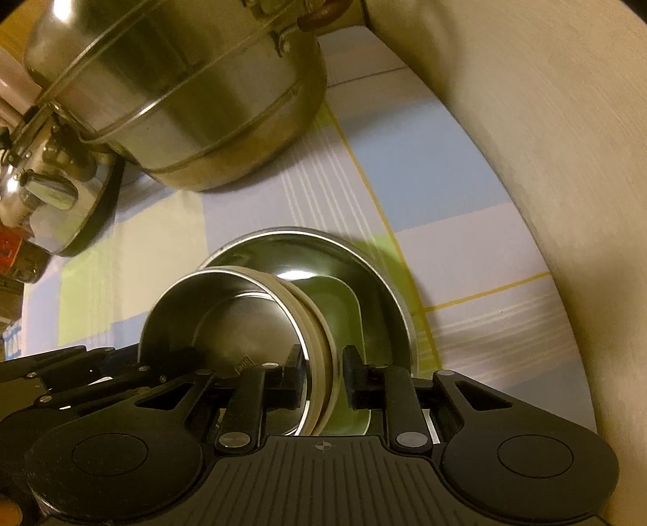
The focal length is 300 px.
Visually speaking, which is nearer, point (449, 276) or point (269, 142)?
point (449, 276)

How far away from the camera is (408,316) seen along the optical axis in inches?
7.72

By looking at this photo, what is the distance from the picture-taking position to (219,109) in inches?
8.23

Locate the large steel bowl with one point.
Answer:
(376,263)

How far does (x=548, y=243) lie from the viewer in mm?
206

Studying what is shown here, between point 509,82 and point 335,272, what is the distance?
0.695 feet

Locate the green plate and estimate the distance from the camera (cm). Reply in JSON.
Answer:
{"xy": [344, 316], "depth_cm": 22.1}

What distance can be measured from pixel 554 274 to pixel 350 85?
1.015 feet

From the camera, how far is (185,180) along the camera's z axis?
0.272 metres

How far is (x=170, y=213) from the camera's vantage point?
33.8cm

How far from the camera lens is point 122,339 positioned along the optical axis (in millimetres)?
308

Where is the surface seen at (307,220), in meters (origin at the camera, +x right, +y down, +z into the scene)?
(-0.015, -0.056, 0.280)

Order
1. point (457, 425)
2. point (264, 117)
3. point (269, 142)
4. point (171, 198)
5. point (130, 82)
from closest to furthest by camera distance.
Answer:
point (457, 425) → point (130, 82) → point (264, 117) → point (269, 142) → point (171, 198)

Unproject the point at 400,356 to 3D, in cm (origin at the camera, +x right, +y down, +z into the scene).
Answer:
(5.2, 5.1, 19.3)

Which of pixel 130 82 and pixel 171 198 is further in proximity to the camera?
pixel 171 198

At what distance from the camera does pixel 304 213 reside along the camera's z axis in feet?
0.928

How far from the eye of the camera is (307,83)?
25.1cm

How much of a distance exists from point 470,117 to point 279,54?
199 millimetres

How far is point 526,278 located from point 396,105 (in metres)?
0.228
